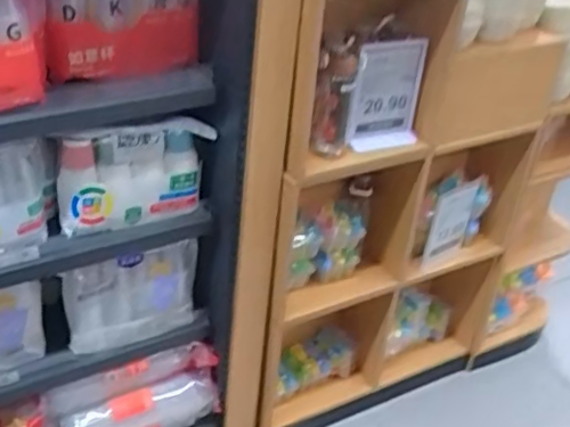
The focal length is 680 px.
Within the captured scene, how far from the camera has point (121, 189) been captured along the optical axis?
1.352 meters

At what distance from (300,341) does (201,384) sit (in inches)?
16.01

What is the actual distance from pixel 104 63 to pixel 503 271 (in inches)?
46.87

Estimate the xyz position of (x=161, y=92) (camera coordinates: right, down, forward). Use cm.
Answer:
(-23.6, -23.1, 128.5)

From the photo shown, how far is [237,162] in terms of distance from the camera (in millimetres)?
1392

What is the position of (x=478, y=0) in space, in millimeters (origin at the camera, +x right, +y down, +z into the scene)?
(336, -375, 1242)

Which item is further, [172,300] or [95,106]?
[172,300]

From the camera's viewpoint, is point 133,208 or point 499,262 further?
point 499,262

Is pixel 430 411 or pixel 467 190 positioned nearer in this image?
pixel 467 190

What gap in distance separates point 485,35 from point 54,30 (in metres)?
0.825

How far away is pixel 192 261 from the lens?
1.521 m

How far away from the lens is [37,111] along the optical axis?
3.957 feet

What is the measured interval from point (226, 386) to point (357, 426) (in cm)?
41.8

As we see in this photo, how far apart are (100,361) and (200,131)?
0.574m

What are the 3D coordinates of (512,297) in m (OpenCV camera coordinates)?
(0.681, 0.254, 2.174)

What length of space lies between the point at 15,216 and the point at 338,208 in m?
0.734

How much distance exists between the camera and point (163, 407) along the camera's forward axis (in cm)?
159.4

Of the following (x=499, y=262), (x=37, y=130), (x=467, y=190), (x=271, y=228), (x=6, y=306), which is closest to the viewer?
(x=37, y=130)

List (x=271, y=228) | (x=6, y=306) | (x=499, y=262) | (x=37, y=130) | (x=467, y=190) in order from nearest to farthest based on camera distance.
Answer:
(x=37, y=130), (x=6, y=306), (x=271, y=228), (x=467, y=190), (x=499, y=262)

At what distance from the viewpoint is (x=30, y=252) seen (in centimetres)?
126.0

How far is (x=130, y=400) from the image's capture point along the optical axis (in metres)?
1.555

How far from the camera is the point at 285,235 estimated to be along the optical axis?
1.490 metres

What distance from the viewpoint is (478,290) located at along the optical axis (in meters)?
1.906
